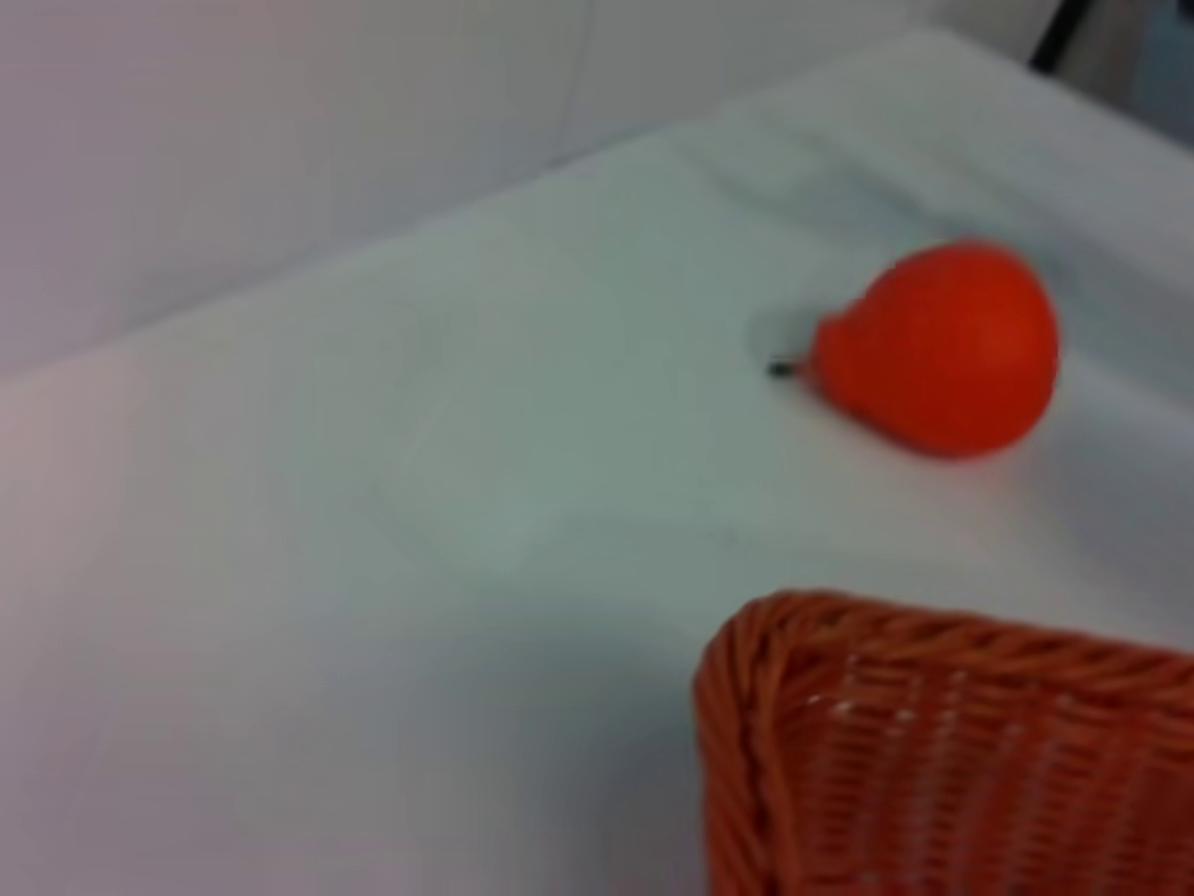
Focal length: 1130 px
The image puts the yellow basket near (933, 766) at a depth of 0.307 meters.
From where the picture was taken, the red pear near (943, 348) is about 0.430 meters away.
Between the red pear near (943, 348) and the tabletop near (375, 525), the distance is 0.221 meters.
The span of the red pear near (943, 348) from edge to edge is 0.085 meters.
